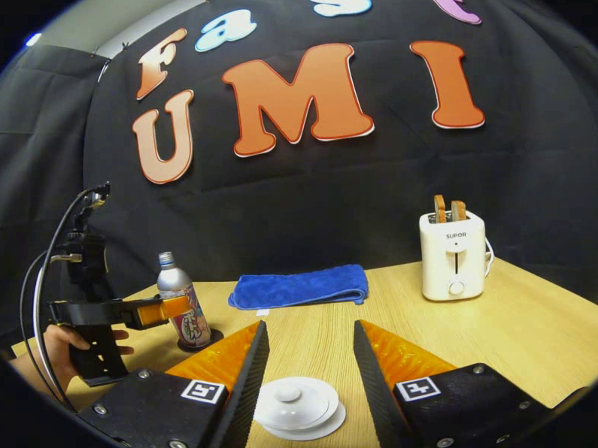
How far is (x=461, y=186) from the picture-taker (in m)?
0.494

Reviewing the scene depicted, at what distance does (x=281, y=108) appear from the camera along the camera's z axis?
0.547m

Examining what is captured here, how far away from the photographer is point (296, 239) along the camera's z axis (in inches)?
25.31

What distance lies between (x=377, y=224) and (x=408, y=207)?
9.3 centimetres

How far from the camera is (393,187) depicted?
0.545 metres

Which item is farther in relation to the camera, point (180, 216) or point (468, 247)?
point (180, 216)

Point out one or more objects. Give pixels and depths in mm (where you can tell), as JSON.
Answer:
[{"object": "white teacup", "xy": [297, 407]}, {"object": "coaster", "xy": [214, 337]}, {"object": "folded blue towel", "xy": [299, 285], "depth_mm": 573}, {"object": "wooden table", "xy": [500, 334]}, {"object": "white toaster", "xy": [453, 255], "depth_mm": 340}]

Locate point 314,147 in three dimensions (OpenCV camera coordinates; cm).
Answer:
(3.6, -21.3, 56.1)

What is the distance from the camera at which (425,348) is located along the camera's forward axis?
266mm

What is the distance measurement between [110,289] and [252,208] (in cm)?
98.2

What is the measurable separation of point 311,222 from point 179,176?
0.445 m

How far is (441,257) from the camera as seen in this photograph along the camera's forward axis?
14.04 inches

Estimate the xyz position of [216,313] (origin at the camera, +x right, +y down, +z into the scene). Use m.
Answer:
(-0.203, 0.247, 0.523)

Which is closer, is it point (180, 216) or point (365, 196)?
point (365, 196)

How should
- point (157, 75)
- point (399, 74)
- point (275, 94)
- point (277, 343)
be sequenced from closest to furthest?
point (277, 343) < point (399, 74) < point (275, 94) < point (157, 75)

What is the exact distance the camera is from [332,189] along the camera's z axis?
0.582m

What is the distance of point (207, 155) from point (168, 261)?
41.5 cm

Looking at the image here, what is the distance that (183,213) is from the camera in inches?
27.56
